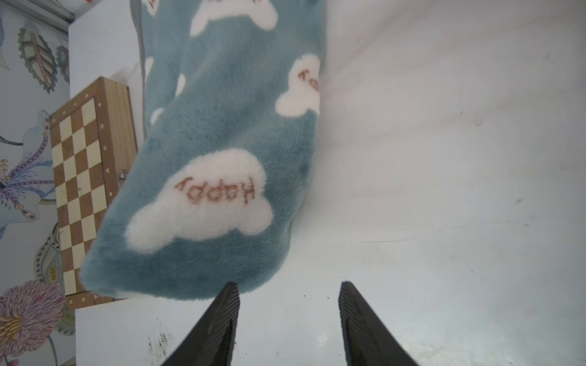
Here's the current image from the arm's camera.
**How far is the fingertip position from the wooden chessboard at (82,177)?**
~298 mm.

